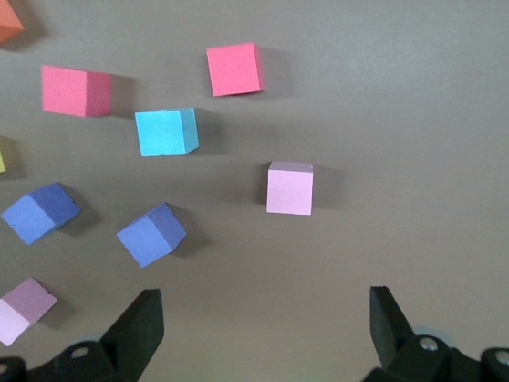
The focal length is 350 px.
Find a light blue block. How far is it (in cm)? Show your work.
Location: (167, 131)
Edge pixels: (139, 135), (196, 130)
Size in pixels = √((196 − 139)² + (135 − 130)²) = 57 px
Real size ≈ 7.5 cm
Distance from the camera = focal length × real size / size in pixels = 350 × 7.5 / 57 = 46.1 cm
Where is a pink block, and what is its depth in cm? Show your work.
Location: (236, 71)
Edge pixels: (210, 72), (261, 66)
Size in pixels = √((261 − 210)² + (72 − 66)²) = 51 px
Real size ≈ 6.5 cm
Distance from the camera = focal length × real size / size in pixels = 350 × 6.5 / 51 = 44.6 cm
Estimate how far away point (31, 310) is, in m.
0.55
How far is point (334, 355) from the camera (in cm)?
59.0
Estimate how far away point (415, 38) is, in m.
0.48
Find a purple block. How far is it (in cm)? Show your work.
Location: (289, 178)
Edge pixels: (268, 187), (312, 189)
Size in pixels = √((312 − 268)² + (189 − 187)²) = 44 px
Real size ≈ 5.8 cm
Distance from the camera = focal length × real size / size in pixels = 350 × 5.8 / 44 = 46.1 cm
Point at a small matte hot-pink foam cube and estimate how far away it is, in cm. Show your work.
Location: (80, 93)
Edge pixels: (73, 114), (78, 70)
Size in pixels = √((78 − 73)² + (114 − 70)²) = 44 px
Real size ≈ 5.9 cm
Distance from the camera = focal length × real size / size in pixels = 350 × 5.9 / 44 = 46.9 cm
